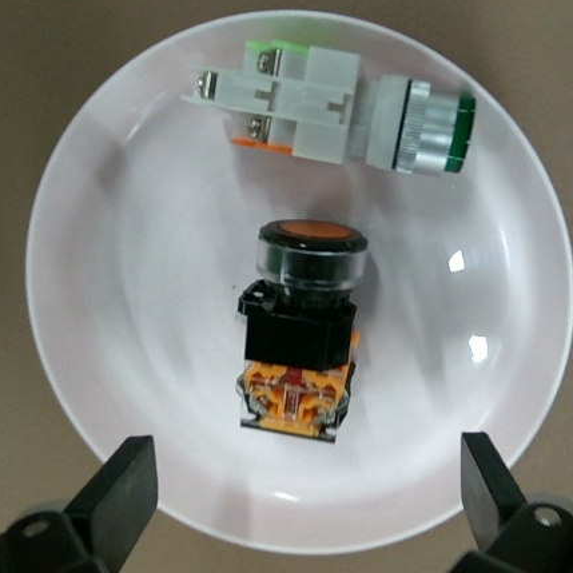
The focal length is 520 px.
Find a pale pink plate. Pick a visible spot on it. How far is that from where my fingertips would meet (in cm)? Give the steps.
Where the fingertips would meet: pixel (308, 442), depth ≈ 16.4 cm
Pale pink plate: pixel (79, 187), depth ≈ 18.0 cm
Forward = object depth − fingertip depth = 18.0 − 16.4 = 1.6 cm
Right of the fingertips ≈ -8.1 cm
Down from the fingertips ≈ -8.3 cm
Straight-line distance = √(forward² + right² + down²) = √(1.6² + (-8.1)² + (-8.3)²) = 11.7 cm
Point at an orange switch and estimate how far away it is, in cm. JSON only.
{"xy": [303, 333], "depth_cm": 15.8}
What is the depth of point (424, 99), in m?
0.143
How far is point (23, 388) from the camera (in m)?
0.209
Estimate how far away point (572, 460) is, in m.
0.188
